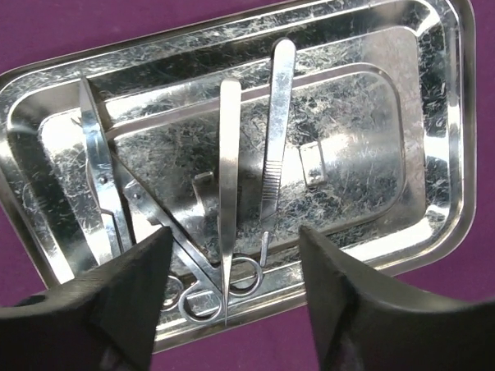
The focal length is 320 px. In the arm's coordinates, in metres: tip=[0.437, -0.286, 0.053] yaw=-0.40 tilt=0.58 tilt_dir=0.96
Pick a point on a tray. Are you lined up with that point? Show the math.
Tray: at (446, 100)
Going straight down, the gripper lands at: (230, 205)
Offset right in the image ≈ 0.123 m
Offset up in the image ≈ 0.058 m
Image right, in the arm's axes = (cos(yaw), sin(yaw)) = (cos(-0.40), sin(-0.40)) = (0.921, -0.389)
Image up, in the arm's axes = (-sin(yaw), cos(yaw)) = (0.389, 0.921)
Move = offset right × image right + offset up × image up = 0.123 × (0.921, -0.389) + 0.058 × (0.389, 0.921) = (0.136, 0.006) m
Target = tip + move = (0.437, -0.286) + (0.136, 0.006) = (0.573, -0.280) m
Length of the move = √(0.136² + 0.006²) = 0.136 m
Lined up (within 0.02 m)? 0.136 ≥ 0.02, so no
